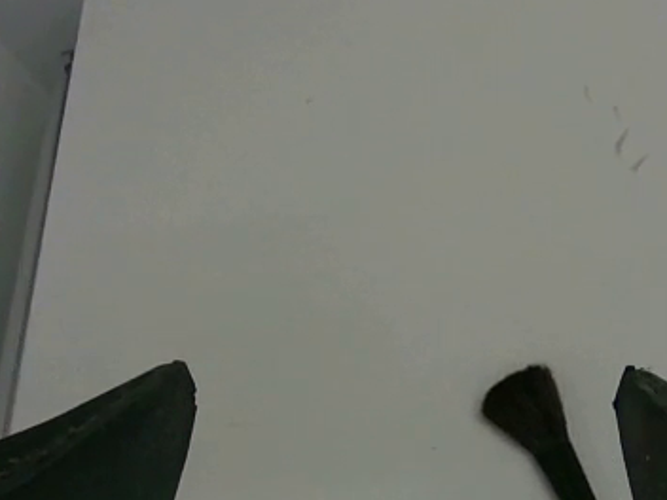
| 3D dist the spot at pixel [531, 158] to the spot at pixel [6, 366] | 0.341m |
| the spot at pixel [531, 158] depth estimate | 0.410m |
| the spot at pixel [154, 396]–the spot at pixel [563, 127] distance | 0.337m |
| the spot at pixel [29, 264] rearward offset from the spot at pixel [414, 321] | 0.145m |
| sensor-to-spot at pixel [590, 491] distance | 0.313m |
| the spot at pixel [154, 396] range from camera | 0.133m |
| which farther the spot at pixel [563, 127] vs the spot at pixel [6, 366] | the spot at pixel [6, 366] |
